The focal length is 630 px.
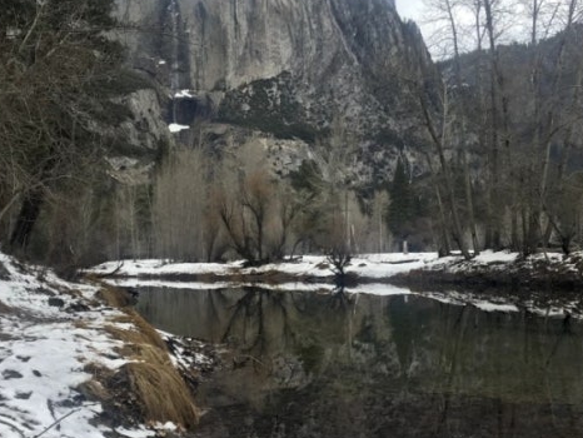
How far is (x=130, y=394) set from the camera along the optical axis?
6.30m

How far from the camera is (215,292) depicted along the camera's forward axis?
110 feet

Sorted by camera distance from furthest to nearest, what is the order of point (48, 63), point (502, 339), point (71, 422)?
point (502, 339) > point (48, 63) > point (71, 422)

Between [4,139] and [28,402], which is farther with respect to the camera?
[4,139]

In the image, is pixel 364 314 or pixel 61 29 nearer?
pixel 61 29

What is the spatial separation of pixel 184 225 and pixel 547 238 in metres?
35.5

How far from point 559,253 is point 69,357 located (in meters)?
24.8

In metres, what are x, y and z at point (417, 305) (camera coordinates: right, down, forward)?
(4.54, 3.15, 22.64)

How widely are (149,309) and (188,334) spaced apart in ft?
23.5

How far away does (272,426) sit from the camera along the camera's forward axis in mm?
7280

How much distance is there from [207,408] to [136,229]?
2460 inches

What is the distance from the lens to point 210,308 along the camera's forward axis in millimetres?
23711

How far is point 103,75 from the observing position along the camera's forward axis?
1232cm

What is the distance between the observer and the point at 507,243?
3521 cm

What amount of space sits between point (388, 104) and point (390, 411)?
2885 centimetres

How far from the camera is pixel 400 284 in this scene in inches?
1372

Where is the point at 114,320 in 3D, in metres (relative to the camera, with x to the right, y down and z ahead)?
(-2.63, 1.52, 9.40)

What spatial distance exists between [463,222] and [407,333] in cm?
3260

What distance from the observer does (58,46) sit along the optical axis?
9500 mm

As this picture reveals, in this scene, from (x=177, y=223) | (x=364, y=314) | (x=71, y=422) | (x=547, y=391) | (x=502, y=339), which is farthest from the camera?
(x=177, y=223)

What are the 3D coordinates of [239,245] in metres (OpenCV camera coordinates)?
(-3.78, 2.00, 46.28)

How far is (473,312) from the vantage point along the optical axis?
751 inches

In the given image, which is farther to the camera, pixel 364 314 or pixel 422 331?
pixel 364 314
